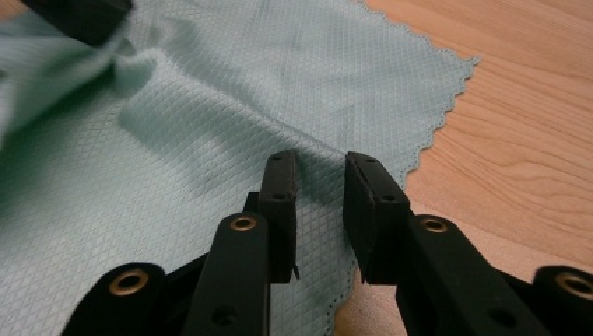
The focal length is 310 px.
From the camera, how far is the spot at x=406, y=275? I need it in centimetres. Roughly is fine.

Approximately 7 centimetres

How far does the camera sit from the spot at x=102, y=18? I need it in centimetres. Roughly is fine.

Approximately 10 centimetres

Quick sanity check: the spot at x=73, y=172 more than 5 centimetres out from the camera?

Yes

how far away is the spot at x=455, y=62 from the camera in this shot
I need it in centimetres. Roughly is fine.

Approximately 15 centimetres

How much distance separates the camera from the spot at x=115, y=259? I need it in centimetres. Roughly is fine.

Approximately 9 centimetres

